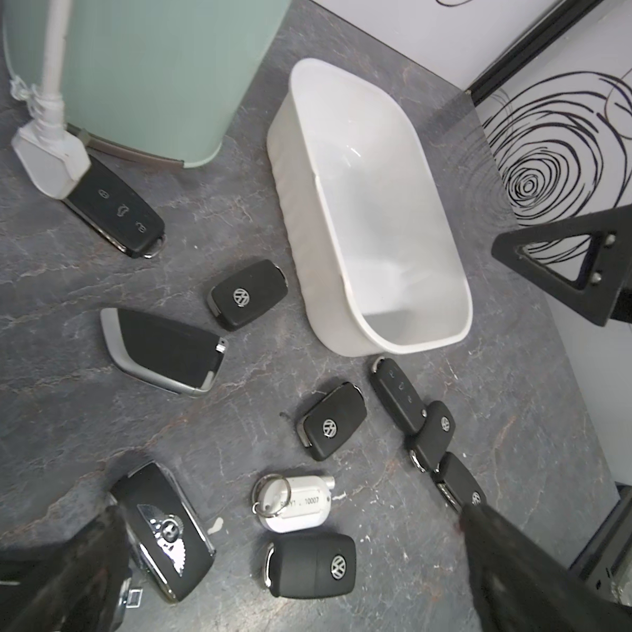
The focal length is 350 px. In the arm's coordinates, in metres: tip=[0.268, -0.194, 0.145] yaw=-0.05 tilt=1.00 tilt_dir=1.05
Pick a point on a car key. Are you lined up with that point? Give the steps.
Car key: at (309, 569)
Spot straight below the gripper: (163, 495)
Gap right in the image ≈ 0.096 m
Gap up in the image ≈ -0.042 m
Image right, in the arm's axes = (cos(yaw), sin(yaw)) = (cos(-0.05), sin(-0.05)) = (0.999, -0.050)
Image up, in the arm's axes = (-sin(yaw), cos(yaw)) = (0.050, 0.999)
Move = gap right × image right + gap up × image up = 0.096 × (0.999, -0.050) + (-0.042) × (0.050, 0.999) = (0.094, -0.047) m
New position = tip + move = (0.268, -0.194) + (0.094, -0.047) = (0.362, -0.241) m
Length of the move = √(0.094² + (-0.047)²) = 0.105 m
Lined up (within 0.02 m)? 0.105 ≥ 0.02, so no
